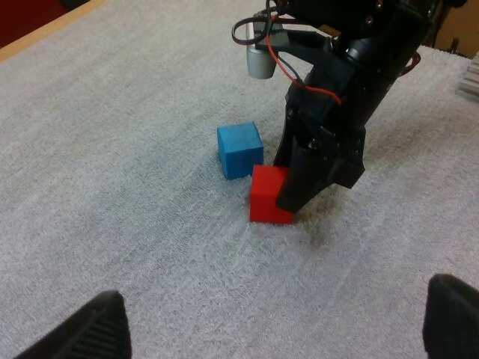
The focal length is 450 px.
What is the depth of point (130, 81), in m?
0.588
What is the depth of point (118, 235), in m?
0.417
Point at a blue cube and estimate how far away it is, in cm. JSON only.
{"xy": [240, 145], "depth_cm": 44.2}
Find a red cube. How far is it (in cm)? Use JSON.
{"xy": [268, 179], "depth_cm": 41.3}
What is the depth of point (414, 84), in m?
0.562
